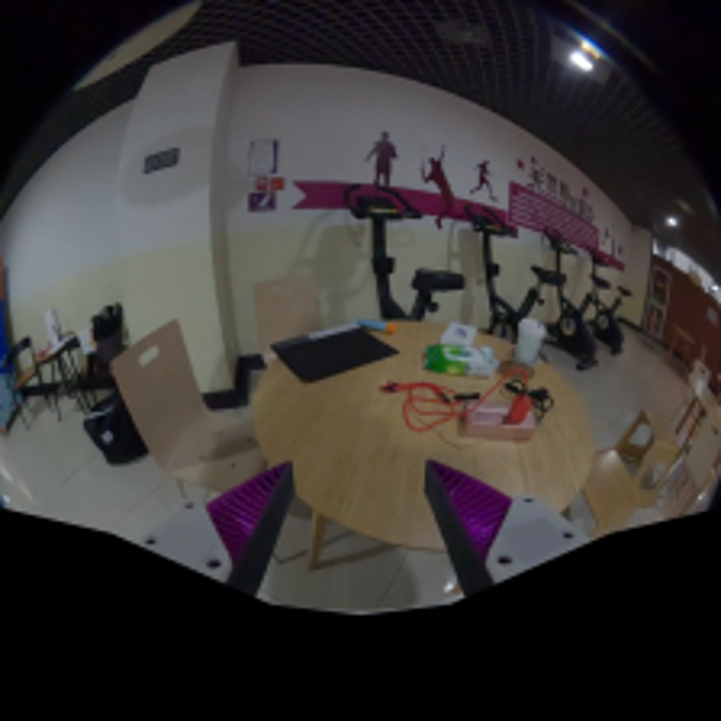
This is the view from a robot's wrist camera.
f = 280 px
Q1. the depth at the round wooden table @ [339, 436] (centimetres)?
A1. 52.0

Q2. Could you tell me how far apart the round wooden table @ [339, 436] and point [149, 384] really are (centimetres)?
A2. 71.0

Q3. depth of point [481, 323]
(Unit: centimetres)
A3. 291.3

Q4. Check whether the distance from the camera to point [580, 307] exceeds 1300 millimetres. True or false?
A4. true

